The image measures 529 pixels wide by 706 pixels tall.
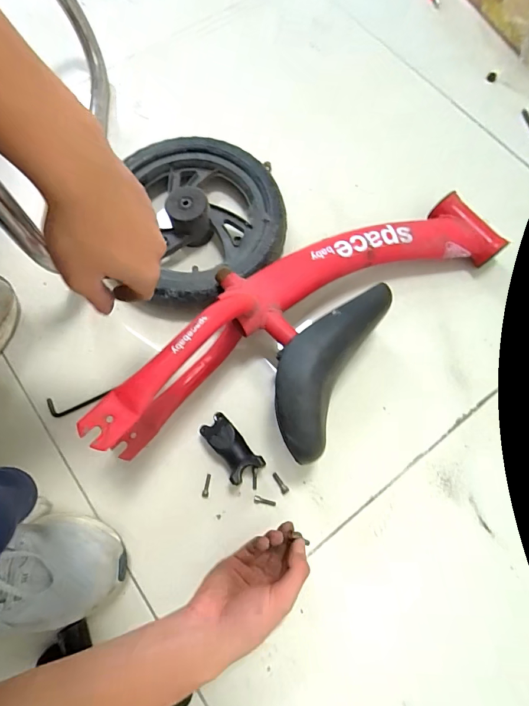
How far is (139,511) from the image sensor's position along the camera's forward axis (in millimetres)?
453

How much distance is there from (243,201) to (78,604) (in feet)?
1.768

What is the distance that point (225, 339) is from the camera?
47.5cm

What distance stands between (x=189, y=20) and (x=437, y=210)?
624 mm

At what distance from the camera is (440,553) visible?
43.8 cm

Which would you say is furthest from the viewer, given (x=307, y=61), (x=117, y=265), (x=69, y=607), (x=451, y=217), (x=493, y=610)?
(x=307, y=61)

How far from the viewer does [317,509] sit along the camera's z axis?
0.448m

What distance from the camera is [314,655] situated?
1.337 ft

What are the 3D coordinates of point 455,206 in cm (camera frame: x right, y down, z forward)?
(26.2, -20.1, 51.7)

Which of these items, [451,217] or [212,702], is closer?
[212,702]

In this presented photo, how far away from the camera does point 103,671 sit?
0.904ft

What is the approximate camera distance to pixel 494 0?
660 millimetres

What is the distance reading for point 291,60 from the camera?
742 millimetres

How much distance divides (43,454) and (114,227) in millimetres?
357

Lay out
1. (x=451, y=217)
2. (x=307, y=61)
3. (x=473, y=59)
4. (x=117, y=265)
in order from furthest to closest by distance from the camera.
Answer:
(x=307, y=61) → (x=473, y=59) → (x=451, y=217) → (x=117, y=265)

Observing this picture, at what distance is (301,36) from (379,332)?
0.621 metres

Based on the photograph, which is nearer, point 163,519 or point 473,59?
point 163,519

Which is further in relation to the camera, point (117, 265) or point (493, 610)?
point (493, 610)

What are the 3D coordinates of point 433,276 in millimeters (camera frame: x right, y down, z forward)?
(241, -109, 537)

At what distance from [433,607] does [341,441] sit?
0.675 ft

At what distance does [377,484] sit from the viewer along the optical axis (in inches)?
17.91

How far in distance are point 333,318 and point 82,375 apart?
1.101 feet

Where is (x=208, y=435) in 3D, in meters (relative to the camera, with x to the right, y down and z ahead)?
(-0.066, 0.097, 0.442)
